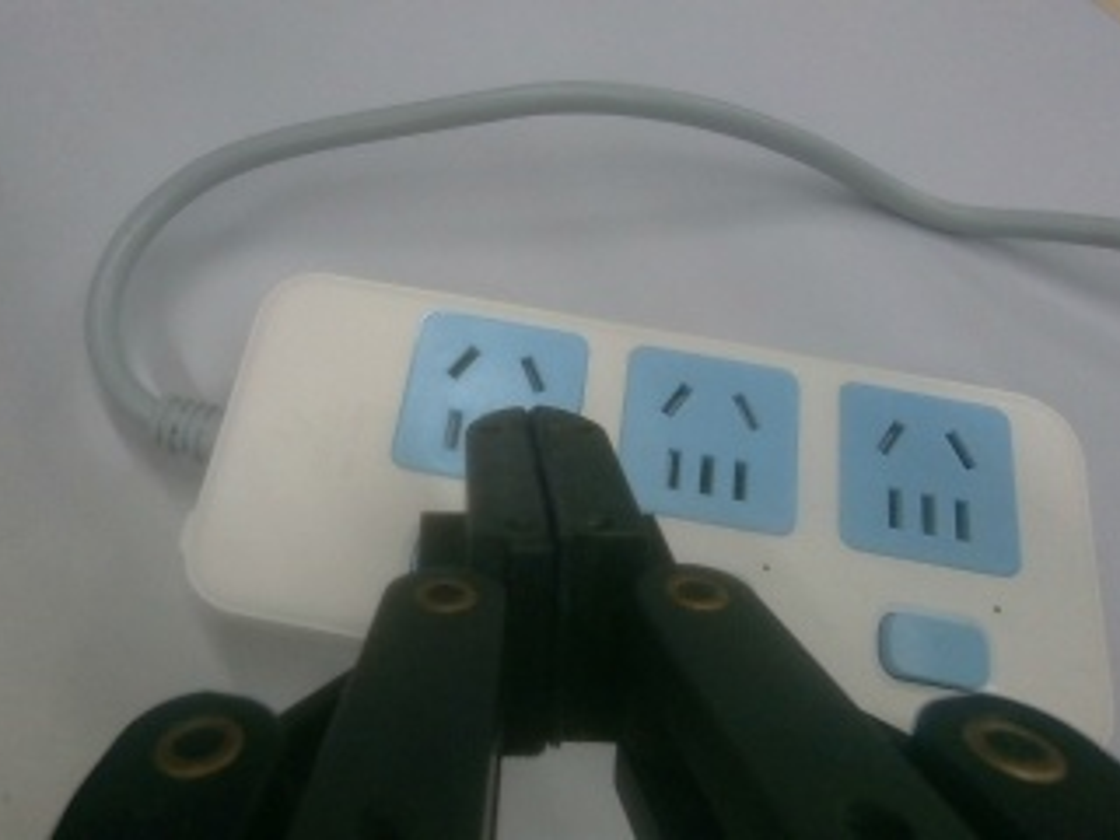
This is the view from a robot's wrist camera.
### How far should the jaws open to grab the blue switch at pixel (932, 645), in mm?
11

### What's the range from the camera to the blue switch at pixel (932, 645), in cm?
13.3

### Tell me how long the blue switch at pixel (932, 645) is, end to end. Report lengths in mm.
20

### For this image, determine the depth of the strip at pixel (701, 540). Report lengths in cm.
14.1

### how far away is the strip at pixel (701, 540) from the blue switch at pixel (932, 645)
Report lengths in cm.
4.3

